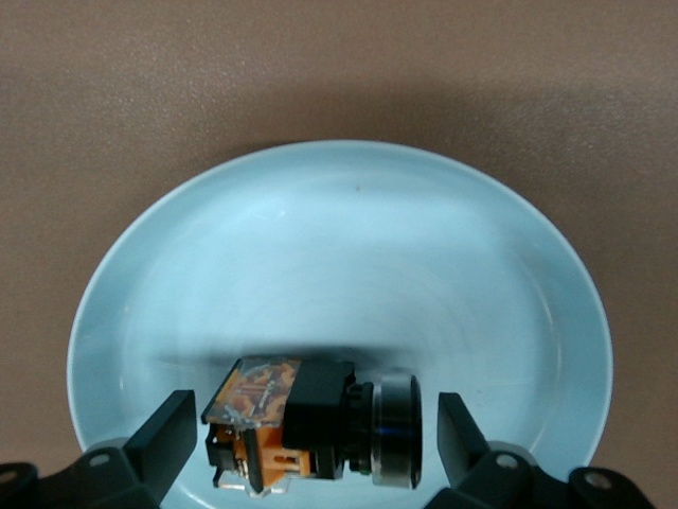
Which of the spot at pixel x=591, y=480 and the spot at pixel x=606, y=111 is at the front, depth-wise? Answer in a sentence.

Comparing the spot at pixel x=591, y=480 and the spot at pixel x=606, y=111, the smaller distance from the camera belongs to the spot at pixel x=591, y=480.

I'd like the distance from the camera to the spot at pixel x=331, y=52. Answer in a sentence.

The spot at pixel x=331, y=52 lies at roughly 12 cm from the camera.

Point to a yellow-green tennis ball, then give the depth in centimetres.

I can't spot any yellow-green tennis ball.

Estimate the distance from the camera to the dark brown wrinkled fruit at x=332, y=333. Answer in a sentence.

I don't see the dark brown wrinkled fruit anywhere in the frame.

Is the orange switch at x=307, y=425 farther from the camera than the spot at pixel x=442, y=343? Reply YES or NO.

NO

